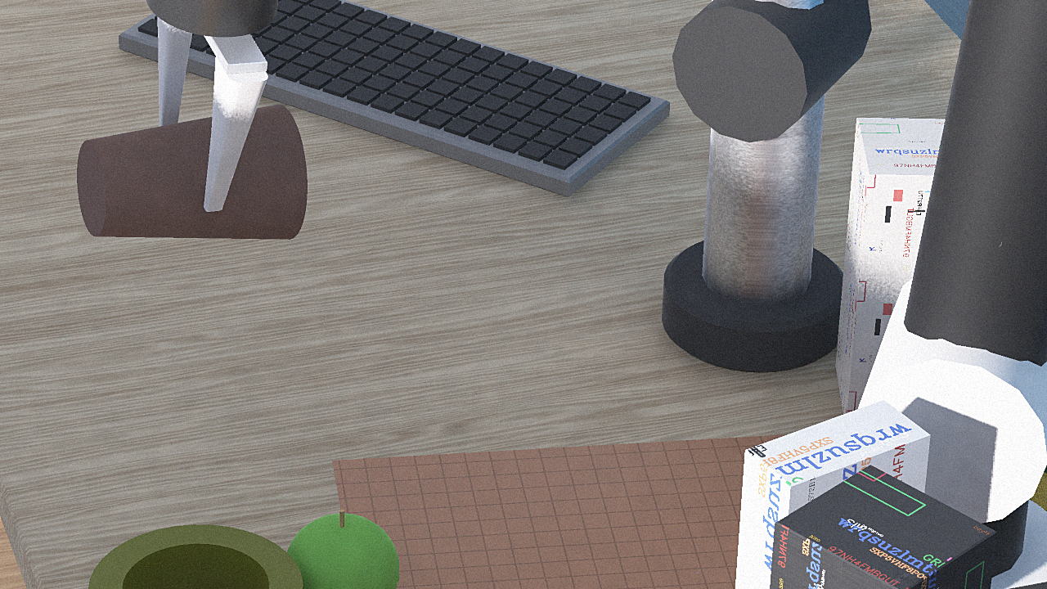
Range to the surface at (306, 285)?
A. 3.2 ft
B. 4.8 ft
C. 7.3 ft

C.

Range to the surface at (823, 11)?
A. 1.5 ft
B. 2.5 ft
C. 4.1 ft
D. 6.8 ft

D.

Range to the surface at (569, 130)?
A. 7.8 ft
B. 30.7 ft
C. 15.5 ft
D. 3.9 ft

A.

